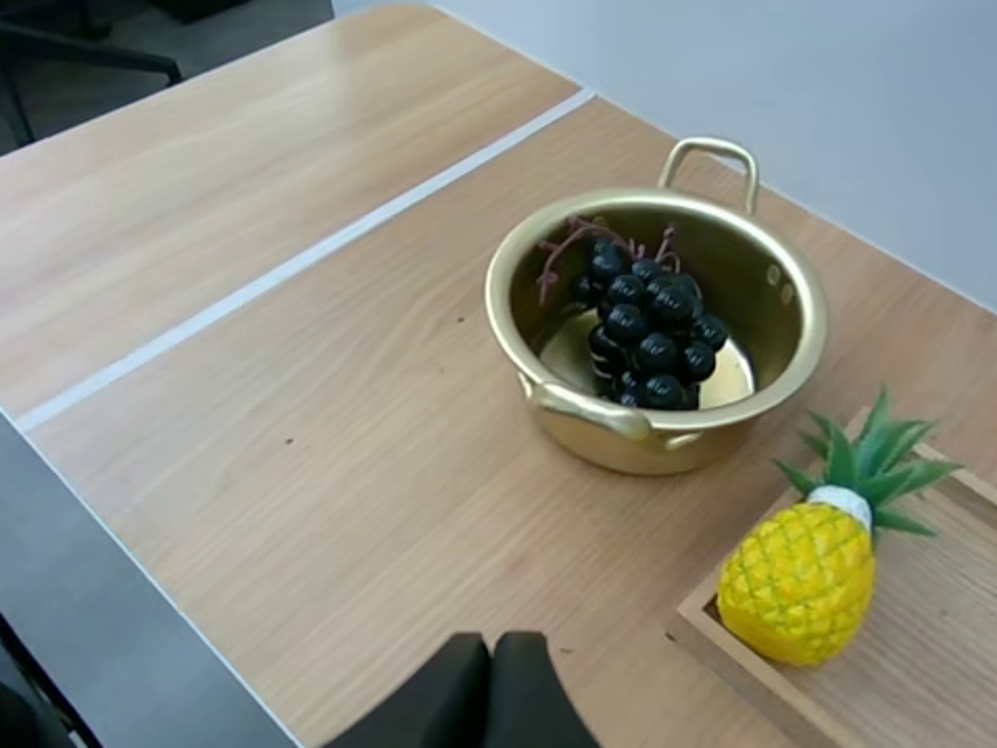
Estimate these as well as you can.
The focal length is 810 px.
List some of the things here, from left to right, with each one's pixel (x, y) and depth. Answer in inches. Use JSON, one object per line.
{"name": "gold metal pot", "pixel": [772, 303], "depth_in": 17.1}
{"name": "yellow toy pineapple", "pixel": [799, 586], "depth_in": 12.2}

